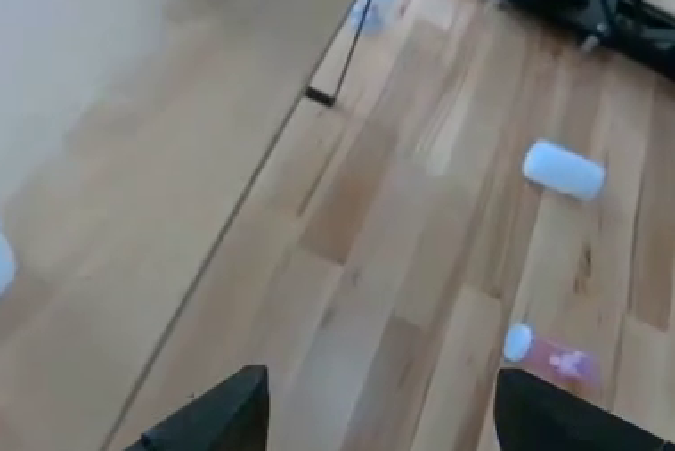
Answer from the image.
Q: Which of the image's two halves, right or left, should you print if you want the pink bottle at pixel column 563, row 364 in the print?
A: right
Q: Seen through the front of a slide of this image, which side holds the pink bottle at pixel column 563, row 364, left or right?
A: right
